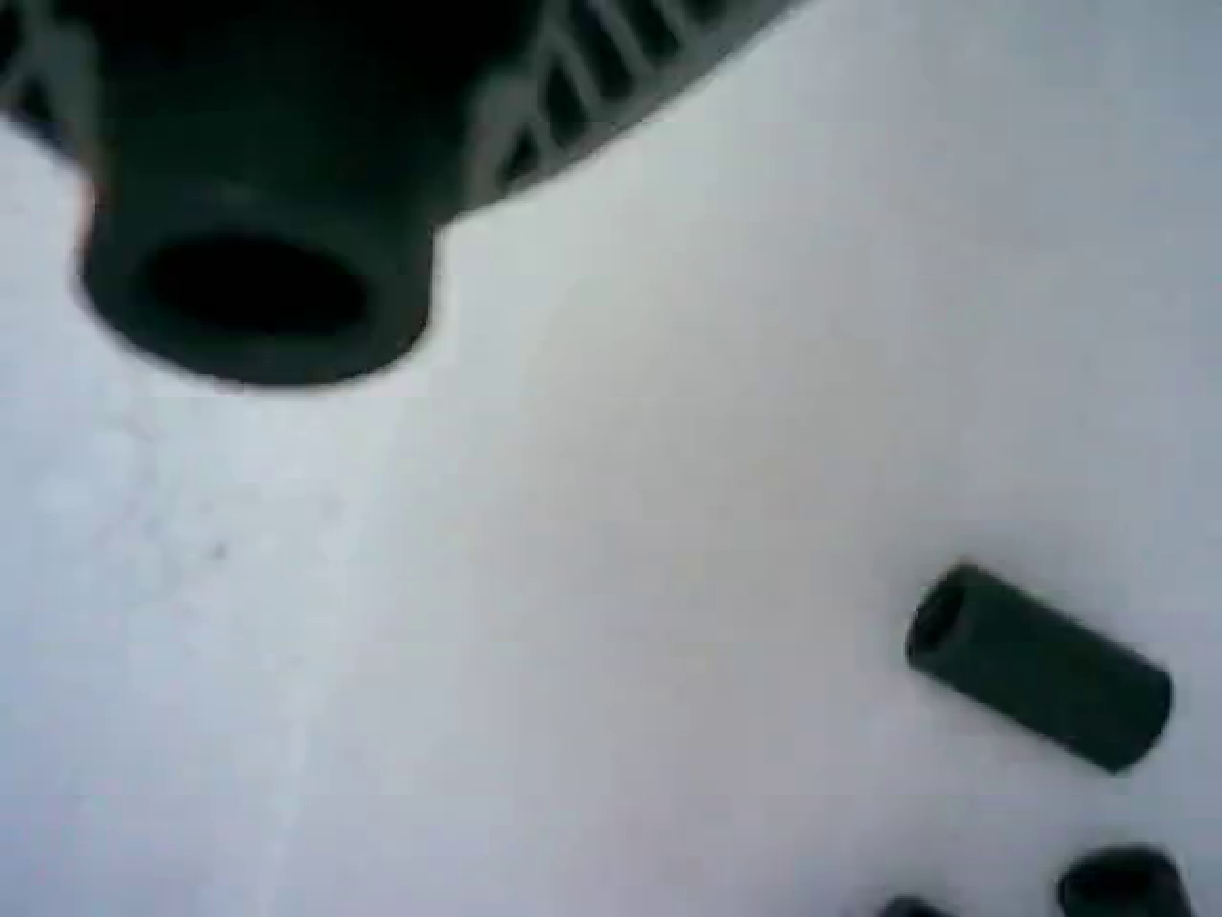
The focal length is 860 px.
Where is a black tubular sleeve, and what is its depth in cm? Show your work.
Location: (1079, 688)
Edges: (1014, 719), (1067, 619)
Size in pixels = sqrt((1067 - 1014)**2 + (719 - 619)**2) = 113 px
Physical size ~ 3.3 cm
Depth = focal length * physical size / size in pixels = 860 * 3.3 / 113 = 25.1 cm
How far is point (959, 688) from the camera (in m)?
0.258
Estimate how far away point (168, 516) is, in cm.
27.7
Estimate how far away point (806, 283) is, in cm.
30.5
